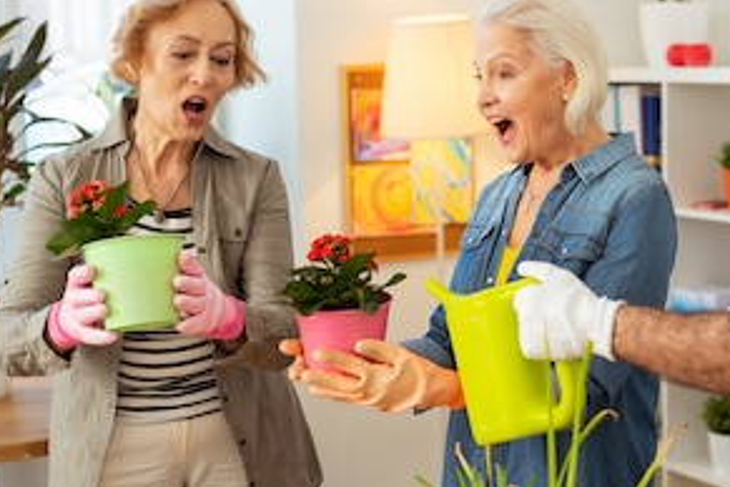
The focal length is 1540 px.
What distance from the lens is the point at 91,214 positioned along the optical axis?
2.17 metres

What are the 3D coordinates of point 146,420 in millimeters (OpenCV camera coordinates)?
(-341, 278, 2478)

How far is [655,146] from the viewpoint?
404 cm

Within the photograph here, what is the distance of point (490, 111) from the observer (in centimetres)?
229

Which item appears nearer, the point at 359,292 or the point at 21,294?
the point at 359,292

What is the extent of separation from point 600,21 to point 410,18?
546 millimetres

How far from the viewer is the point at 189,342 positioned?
8.24 feet

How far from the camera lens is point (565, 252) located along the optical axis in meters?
2.20

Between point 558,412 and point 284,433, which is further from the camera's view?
point 284,433

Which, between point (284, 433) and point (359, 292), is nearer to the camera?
point (359, 292)

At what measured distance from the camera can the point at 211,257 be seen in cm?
255

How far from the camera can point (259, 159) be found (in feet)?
8.70

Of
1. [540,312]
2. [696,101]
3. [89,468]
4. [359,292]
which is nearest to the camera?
[540,312]

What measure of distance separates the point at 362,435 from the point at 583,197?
2418 mm

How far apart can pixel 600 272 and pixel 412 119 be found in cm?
190

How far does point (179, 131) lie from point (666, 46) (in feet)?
6.29

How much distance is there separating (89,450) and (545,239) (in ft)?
2.59

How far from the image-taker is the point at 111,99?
443 cm

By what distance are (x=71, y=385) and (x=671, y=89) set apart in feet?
6.48

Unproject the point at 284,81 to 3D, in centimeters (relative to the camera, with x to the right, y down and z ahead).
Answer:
(-22, -46, 438)

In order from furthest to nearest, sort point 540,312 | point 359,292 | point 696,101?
point 696,101 → point 359,292 → point 540,312

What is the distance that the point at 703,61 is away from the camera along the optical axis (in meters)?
4.00

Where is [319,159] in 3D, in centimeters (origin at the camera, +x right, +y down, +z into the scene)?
(-13, -24, 438)
